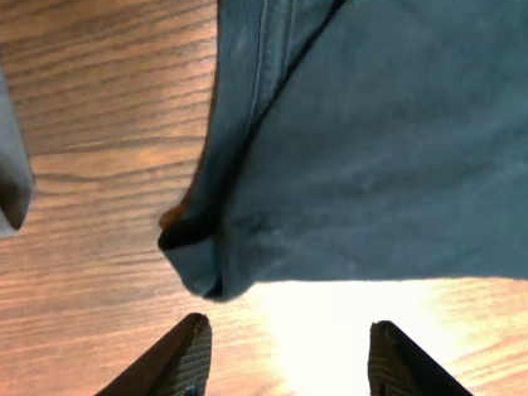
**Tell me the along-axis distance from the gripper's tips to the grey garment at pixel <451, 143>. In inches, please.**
3.9 inches

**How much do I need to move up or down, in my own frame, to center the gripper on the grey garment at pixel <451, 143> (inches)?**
up: 0.5 inches

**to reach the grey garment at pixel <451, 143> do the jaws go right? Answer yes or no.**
yes

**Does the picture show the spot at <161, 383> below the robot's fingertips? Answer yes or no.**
yes

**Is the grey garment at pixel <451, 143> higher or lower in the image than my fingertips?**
higher

